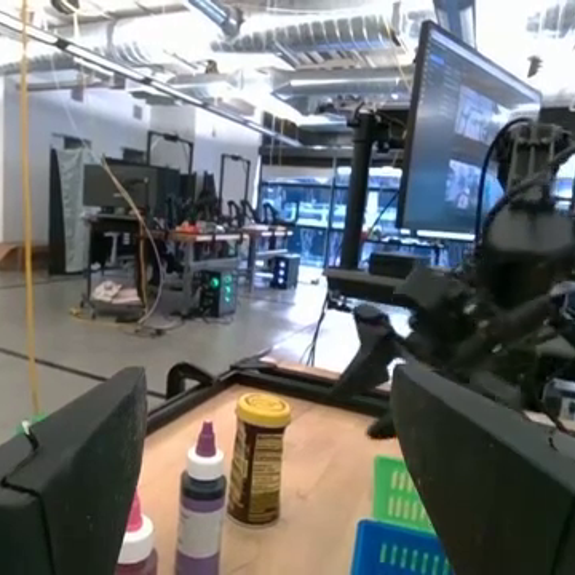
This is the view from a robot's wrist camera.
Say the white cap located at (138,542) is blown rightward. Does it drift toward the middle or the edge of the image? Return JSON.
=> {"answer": "the middle"}
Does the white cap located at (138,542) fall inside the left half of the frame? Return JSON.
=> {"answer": "yes"}
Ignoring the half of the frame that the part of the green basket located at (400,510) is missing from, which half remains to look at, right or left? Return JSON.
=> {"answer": "right"}
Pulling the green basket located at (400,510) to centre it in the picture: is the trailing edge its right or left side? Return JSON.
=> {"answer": "right"}
